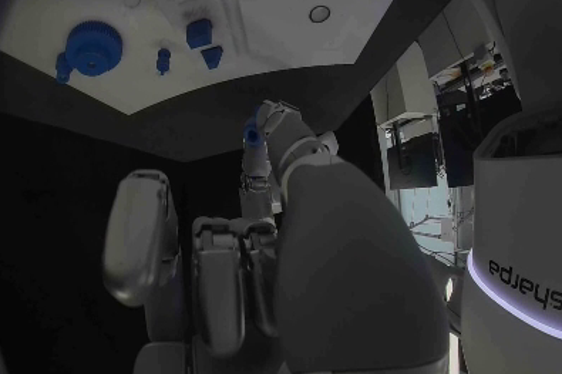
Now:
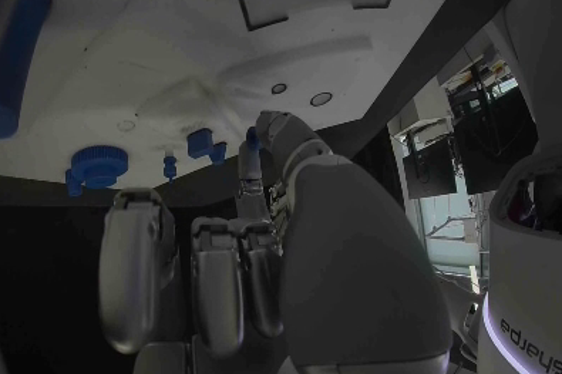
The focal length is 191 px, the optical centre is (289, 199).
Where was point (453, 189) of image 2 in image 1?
[434, 184]
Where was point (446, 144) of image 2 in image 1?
[430, 141]
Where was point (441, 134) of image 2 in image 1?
[426, 132]
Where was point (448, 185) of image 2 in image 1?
[430, 179]
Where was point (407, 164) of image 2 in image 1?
[391, 154]
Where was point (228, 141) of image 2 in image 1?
[224, 47]
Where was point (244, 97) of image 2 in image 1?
out of view
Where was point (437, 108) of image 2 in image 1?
[424, 101]
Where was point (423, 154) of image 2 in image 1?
[407, 146]
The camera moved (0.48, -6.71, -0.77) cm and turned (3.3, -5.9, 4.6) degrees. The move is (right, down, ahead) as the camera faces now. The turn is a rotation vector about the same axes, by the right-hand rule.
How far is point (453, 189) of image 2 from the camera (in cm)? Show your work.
Match in image 1: (434, 184)
Lens distortion: too large to triangulate
Estimated depth ≈ 109.7 cm
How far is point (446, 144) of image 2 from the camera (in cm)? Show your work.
Match in image 1: (430, 141)
Lens distortion: too large to triangulate
Estimated depth ≈ 113.9 cm
